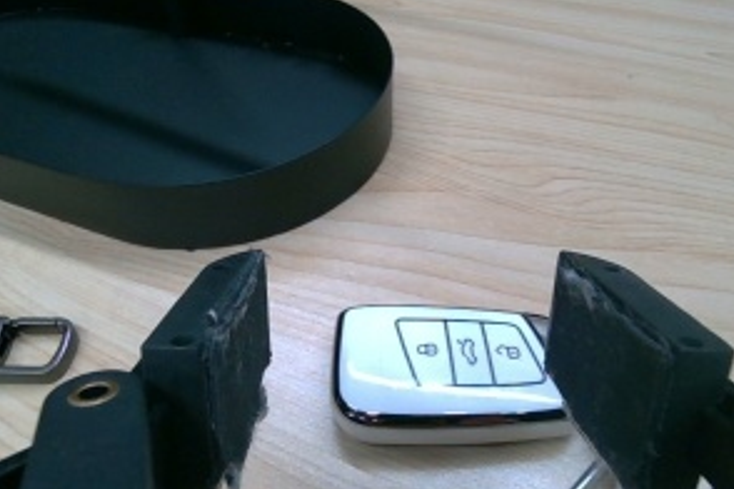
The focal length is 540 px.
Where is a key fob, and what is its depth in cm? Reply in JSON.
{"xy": [443, 382], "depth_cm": 14.1}
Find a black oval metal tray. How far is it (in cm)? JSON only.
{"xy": [158, 106], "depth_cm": 25.9}
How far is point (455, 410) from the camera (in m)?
0.14
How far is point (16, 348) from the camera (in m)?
0.17
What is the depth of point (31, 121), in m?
0.26
